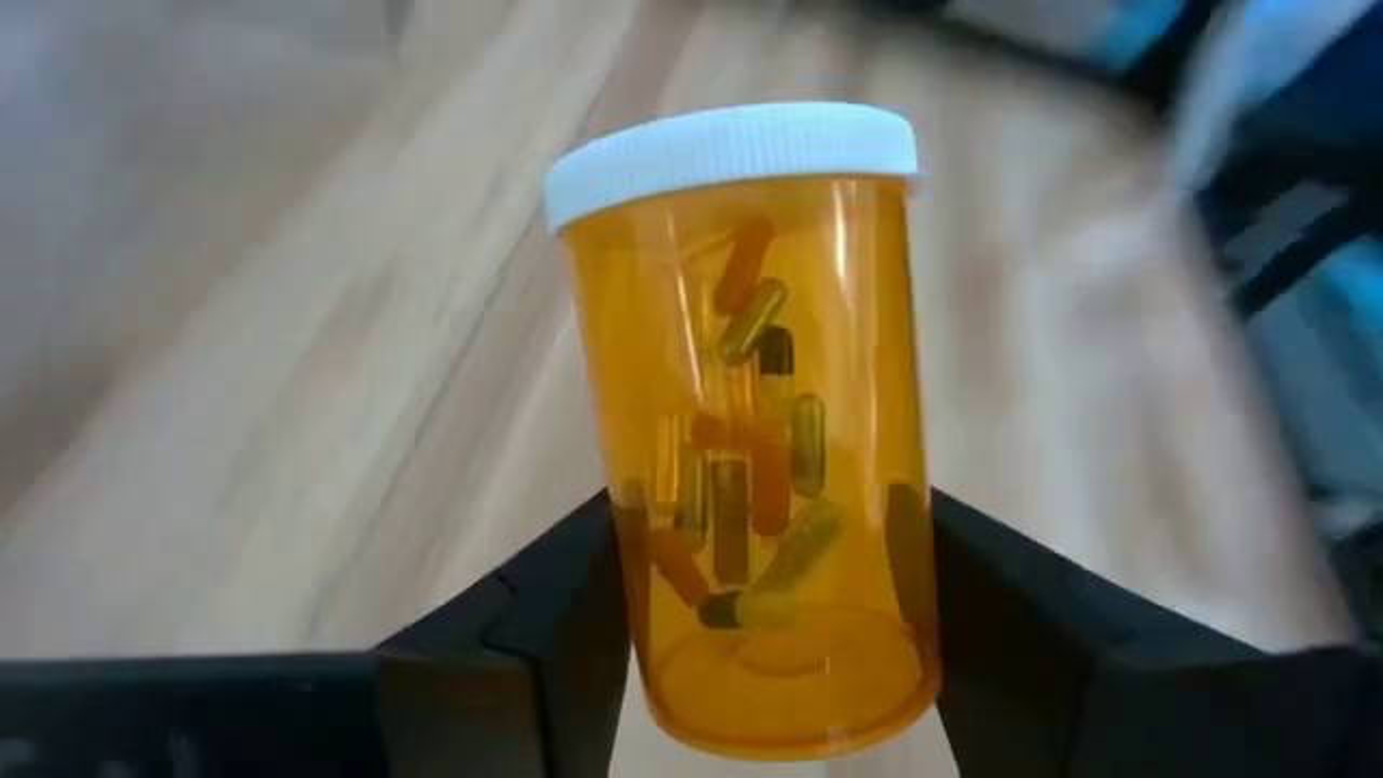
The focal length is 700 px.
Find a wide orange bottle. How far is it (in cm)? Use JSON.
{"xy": [727, 212], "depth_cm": 7.2}
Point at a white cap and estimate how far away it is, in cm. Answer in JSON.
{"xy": [774, 139], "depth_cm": 7.0}
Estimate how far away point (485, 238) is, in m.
0.32
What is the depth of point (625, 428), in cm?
8.2
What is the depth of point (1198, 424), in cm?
35.6
